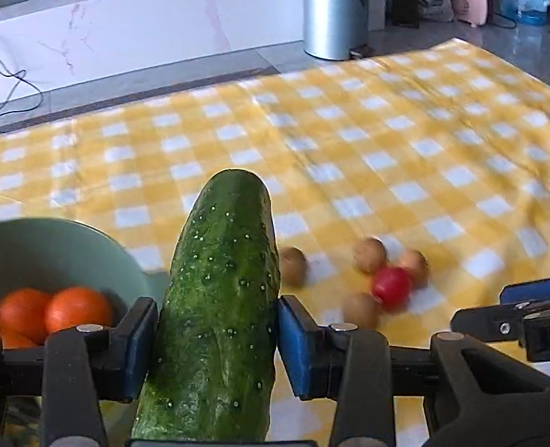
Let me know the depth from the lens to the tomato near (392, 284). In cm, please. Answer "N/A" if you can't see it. It's 34.2 cm away.
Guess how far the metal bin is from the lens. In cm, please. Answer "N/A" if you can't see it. The metal bin sits about 160.7 cm away.
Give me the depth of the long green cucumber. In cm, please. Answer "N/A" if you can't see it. It's roughly 13.0 cm from the lens.
